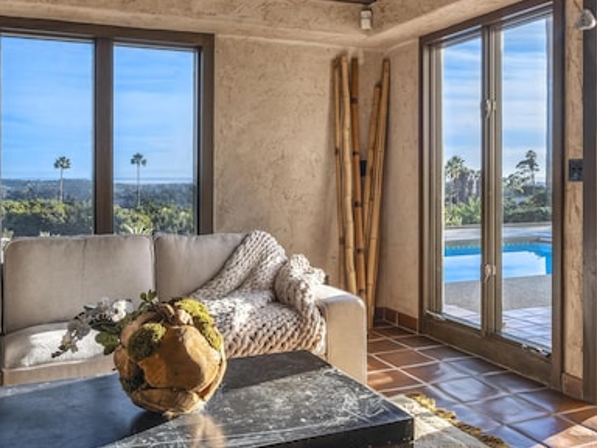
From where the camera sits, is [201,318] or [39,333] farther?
[39,333]

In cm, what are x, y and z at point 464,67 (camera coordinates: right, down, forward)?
(118, -112, 439)

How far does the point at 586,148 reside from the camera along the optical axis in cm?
334

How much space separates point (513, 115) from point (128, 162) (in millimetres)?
2700

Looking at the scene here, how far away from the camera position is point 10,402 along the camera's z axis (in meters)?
1.89

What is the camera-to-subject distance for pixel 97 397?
1.92 meters

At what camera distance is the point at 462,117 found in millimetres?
4419

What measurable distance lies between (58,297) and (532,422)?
2.53m

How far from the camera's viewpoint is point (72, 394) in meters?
1.94

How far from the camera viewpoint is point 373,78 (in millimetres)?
5219

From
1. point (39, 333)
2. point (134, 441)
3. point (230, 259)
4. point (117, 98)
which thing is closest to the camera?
point (134, 441)

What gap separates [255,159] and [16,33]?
1.89 m

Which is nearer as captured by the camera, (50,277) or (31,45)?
(50,277)

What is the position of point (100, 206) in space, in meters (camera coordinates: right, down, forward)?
(-1.41, -0.13, 4.48)

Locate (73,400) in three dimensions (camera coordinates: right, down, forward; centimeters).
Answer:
(-66, 52, 189)

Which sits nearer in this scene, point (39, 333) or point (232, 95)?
point (39, 333)

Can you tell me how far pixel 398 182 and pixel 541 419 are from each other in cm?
236

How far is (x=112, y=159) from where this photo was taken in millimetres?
4508

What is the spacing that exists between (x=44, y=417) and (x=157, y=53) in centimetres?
341

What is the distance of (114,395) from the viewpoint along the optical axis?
6.31 feet

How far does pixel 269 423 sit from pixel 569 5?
292 centimetres

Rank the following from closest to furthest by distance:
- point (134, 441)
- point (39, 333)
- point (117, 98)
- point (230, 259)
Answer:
point (134, 441) → point (39, 333) → point (230, 259) → point (117, 98)

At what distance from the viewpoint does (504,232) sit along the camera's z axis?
13.4 feet
